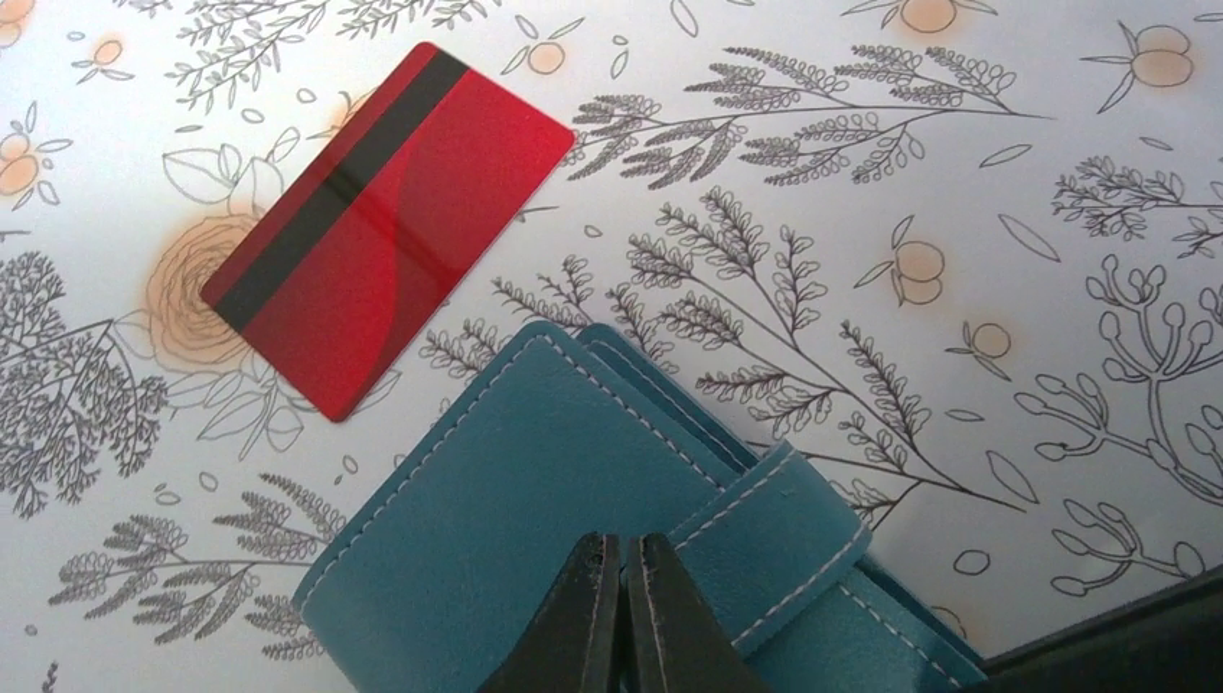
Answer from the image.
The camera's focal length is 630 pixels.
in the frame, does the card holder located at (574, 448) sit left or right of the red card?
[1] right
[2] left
[1] right
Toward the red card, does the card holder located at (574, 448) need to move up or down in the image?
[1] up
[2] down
[1] up
